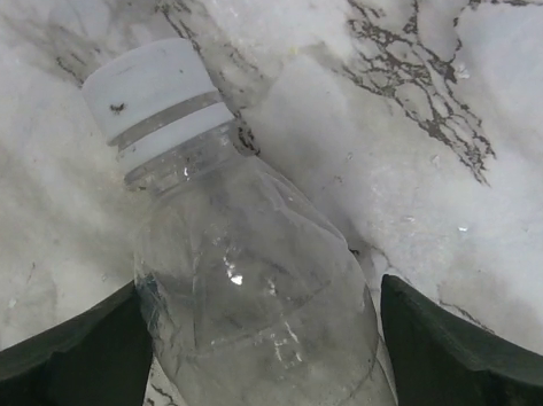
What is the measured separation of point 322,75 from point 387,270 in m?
0.071

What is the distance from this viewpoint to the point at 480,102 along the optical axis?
14.7 centimetres

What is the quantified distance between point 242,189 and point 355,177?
1.63 inches

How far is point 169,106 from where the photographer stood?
12.9cm

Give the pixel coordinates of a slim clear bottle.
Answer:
[255,328]

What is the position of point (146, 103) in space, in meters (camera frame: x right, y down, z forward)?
(-0.035, -0.028, 0.128)

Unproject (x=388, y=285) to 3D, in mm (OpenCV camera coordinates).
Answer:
(36, 25, 134)

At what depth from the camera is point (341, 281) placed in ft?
0.449

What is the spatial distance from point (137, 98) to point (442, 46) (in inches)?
3.76

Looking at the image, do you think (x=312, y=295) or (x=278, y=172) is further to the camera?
(x=278, y=172)

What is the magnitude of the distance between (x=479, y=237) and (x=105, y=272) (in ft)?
0.438

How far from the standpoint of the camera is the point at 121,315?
116 mm

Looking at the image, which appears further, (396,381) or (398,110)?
(398,110)

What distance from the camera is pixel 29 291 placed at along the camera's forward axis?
0.162 meters

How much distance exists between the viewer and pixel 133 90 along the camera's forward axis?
0.129 metres

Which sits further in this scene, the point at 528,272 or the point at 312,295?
the point at 528,272

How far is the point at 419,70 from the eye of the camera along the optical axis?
14.5 centimetres

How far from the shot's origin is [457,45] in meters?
0.143
